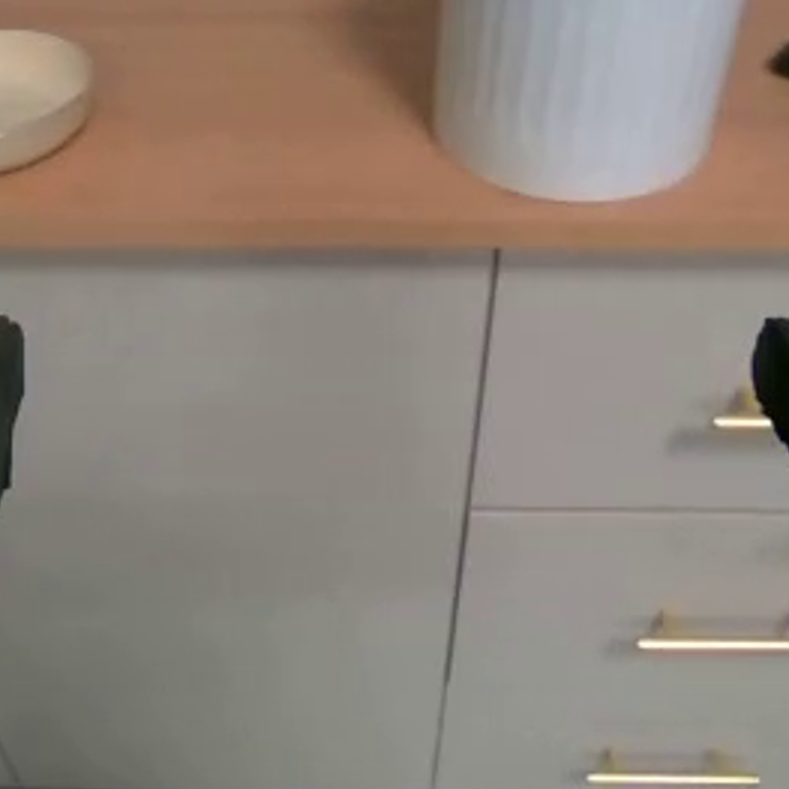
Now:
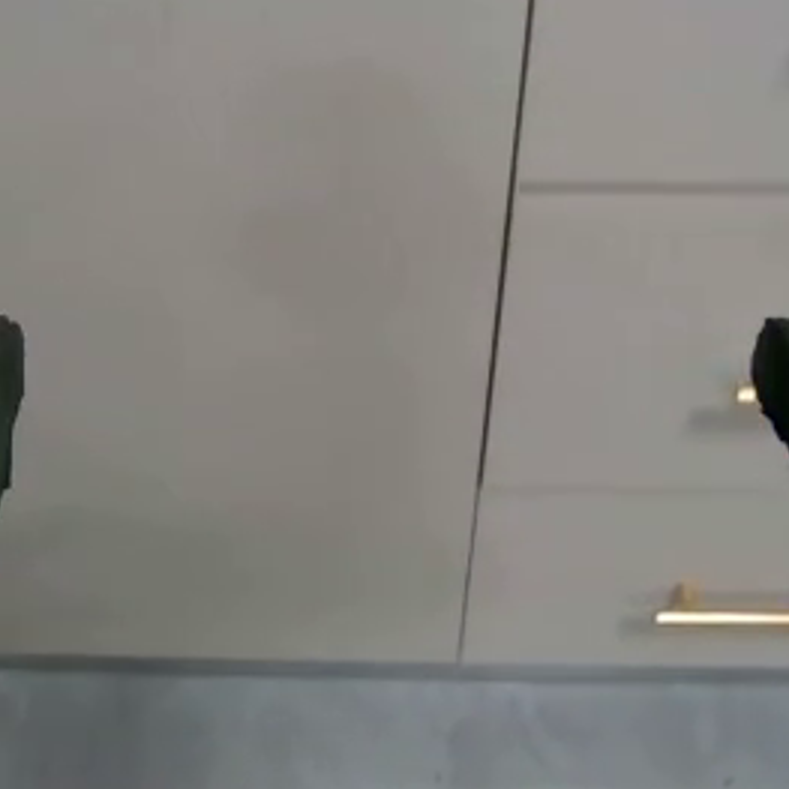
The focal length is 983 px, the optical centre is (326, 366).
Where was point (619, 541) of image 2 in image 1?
[558, 721]
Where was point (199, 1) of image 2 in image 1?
[233, 412]
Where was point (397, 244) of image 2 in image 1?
[378, 544]
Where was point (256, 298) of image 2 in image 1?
[271, 571]
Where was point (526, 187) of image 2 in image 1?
[473, 515]
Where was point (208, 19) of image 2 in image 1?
[239, 421]
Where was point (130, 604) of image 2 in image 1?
[165, 749]
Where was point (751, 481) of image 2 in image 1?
[660, 686]
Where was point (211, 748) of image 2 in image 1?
out of view
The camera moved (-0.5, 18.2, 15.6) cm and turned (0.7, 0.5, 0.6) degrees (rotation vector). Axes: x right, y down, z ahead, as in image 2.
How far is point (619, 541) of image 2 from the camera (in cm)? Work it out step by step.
Same point in image 1: (558, 721)
Lens distortion: small
Without the rotation = (558, 721) rotated by (-0.7, -0.5, -0.6) degrees = (554, 731)
Parallax in y = 731 - 541 = 190 px
Pixels from centre = 731 - 366 = 365 px
Depth = (focal length * move down - pixels from centre * move ahead) / parallax = (983 * 18.2 - 365 * 15.6) / 190 = (17890.6 - 5694) / 190 = 12196.6 / 190 = 64.2 cm
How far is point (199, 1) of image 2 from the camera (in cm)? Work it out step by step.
Same point in image 1: (233, 412)
Lens distortion: small
Without the rotation = (233, 412) rotated by (-0.7, -0.5, -0.6) degrees = (225, 425)
Parallax in y = 425 - 1 = 424 px
Pixels from centre = 425 - 366 = 59 px
Depth = (focal length * move down - pixels from centre * move ahead) / parallax = (983 * 18.2 - 59 * 15.6) / 424 = (17890.6 - 920.4) / 424 = 16970.2 / 424 = 40.0 cm
